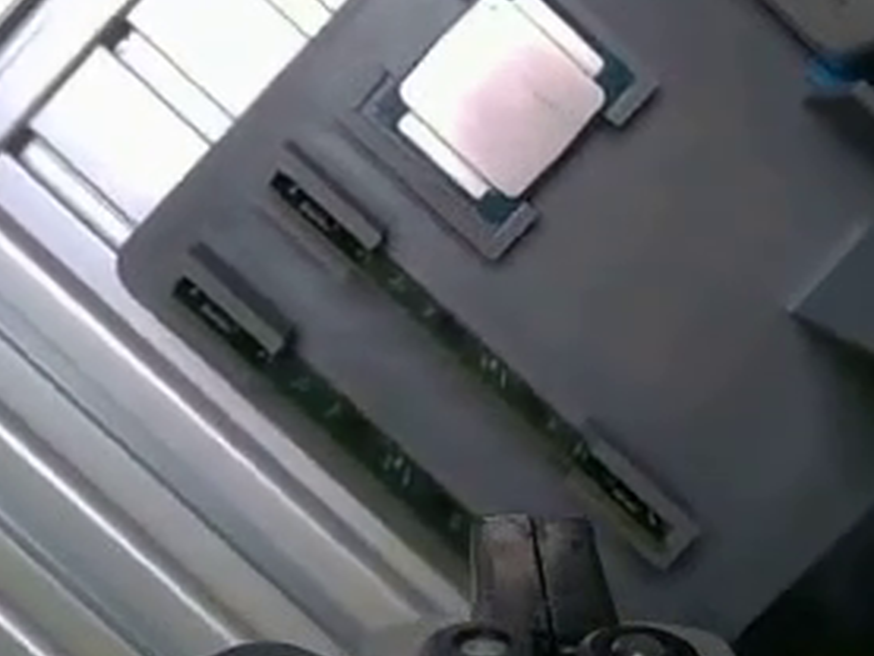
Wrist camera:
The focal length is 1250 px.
Width-wise, the square processor comes in at 48 mm.
